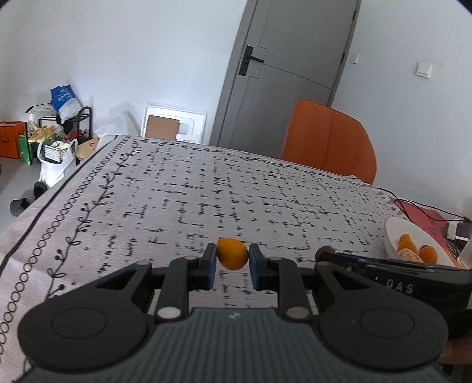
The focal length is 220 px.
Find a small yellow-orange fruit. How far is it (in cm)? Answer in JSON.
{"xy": [232, 253], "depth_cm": 13.4}
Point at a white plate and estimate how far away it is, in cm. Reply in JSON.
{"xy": [397, 226], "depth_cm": 30.9}
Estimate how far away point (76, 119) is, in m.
1.22
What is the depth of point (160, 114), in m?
1.47
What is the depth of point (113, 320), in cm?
5.0
